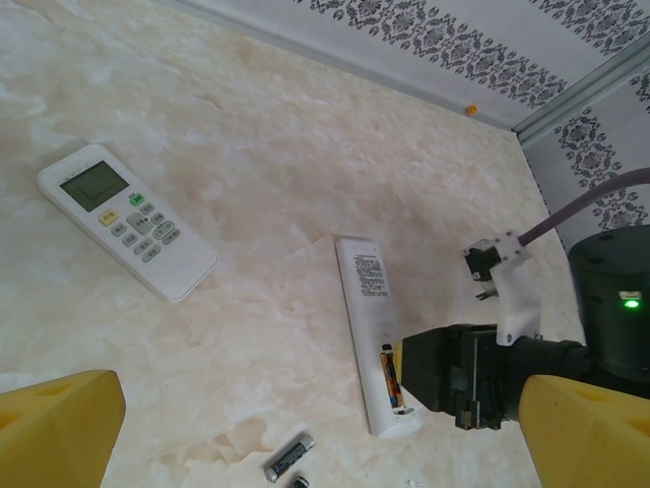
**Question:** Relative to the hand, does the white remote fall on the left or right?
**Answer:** right

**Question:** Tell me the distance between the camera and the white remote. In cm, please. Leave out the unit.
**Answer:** 36

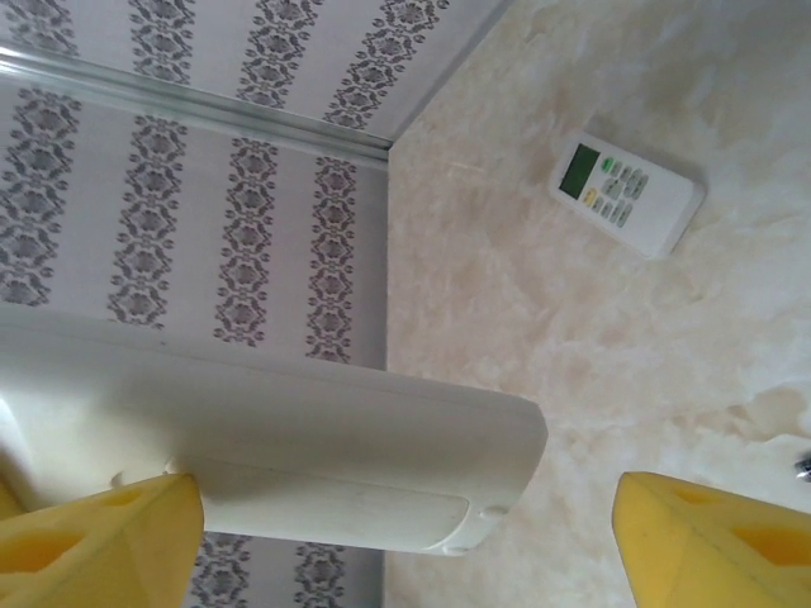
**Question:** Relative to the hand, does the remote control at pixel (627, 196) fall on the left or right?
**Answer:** right

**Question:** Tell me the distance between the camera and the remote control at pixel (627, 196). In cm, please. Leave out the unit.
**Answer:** 34

